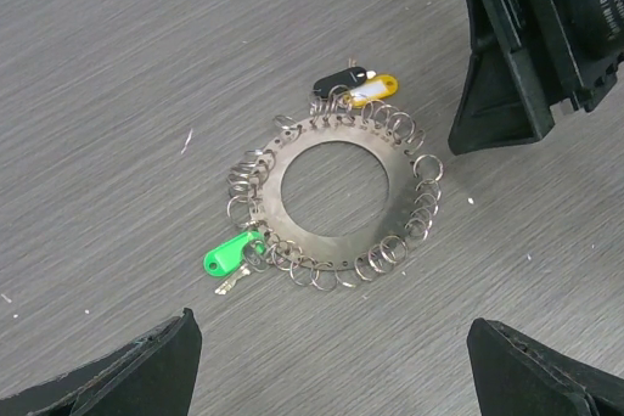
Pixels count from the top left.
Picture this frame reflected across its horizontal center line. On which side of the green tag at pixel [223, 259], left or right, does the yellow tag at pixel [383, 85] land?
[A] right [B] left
A
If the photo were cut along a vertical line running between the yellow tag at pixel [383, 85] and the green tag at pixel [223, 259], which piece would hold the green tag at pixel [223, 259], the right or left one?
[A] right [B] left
B
